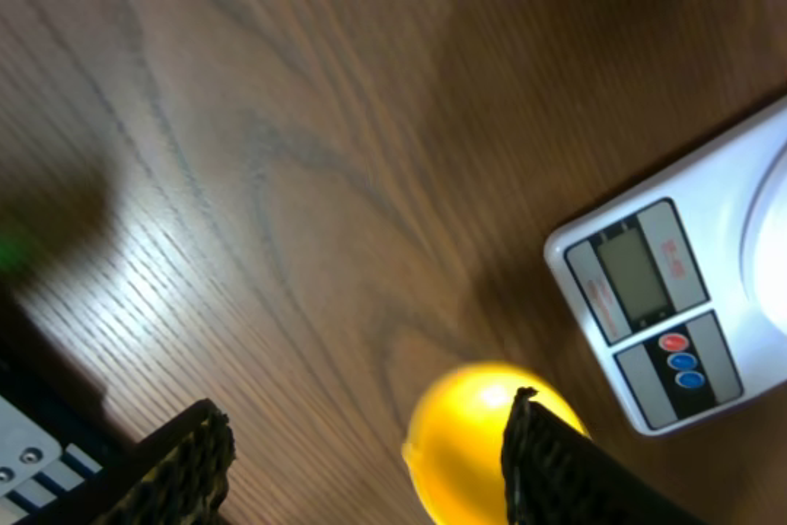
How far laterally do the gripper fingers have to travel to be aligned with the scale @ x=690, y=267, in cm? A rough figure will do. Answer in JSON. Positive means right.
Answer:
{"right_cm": 16}
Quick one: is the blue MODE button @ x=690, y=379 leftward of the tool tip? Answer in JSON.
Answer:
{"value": false}
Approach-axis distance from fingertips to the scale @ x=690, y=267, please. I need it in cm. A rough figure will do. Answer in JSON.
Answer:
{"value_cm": 14}
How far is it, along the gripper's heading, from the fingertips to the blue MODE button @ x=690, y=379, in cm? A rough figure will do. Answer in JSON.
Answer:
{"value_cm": 14}
